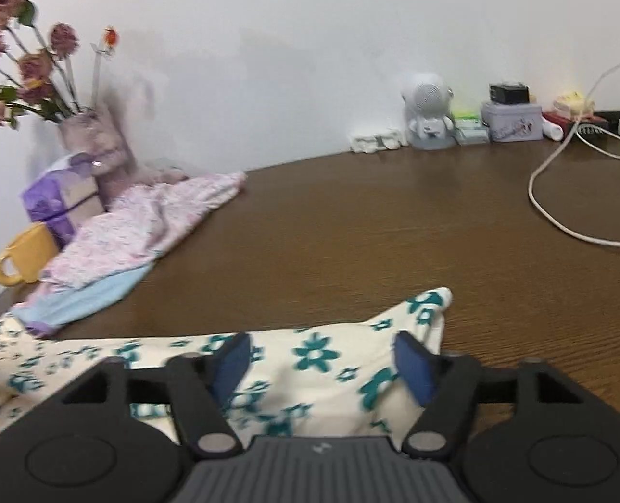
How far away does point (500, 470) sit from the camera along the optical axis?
0.139 feet

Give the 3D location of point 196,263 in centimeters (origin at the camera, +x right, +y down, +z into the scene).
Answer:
(-13.2, 1.4, 40.4)

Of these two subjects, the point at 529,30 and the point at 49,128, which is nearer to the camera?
the point at 529,30

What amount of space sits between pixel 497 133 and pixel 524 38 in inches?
8.24

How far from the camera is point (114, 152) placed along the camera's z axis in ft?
2.185

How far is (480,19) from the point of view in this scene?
1.619 feet

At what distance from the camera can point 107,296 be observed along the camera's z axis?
14.86 inches

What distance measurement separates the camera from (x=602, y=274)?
0.726 feet

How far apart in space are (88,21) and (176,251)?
0.635 m

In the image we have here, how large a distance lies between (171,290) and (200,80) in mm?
471

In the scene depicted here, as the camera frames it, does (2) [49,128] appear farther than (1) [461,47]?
Yes

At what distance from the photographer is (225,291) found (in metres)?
0.340

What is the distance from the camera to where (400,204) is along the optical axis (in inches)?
16.26

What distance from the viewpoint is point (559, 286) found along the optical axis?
22.8 cm

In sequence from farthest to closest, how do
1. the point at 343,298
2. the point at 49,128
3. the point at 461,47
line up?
the point at 49,128
the point at 461,47
the point at 343,298

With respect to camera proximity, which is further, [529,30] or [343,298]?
[529,30]

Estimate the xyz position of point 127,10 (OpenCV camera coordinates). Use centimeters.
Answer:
(-39.3, -51.0, 56.5)

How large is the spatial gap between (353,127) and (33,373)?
0.622 metres

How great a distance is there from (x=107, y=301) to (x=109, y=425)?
37.3 cm

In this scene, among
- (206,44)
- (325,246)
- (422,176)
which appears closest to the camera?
(325,246)

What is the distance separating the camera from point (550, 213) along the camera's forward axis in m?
0.315

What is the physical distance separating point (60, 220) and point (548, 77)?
0.949 meters

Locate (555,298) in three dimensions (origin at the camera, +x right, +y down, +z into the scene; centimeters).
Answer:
(18.1, 3.5, 22.0)
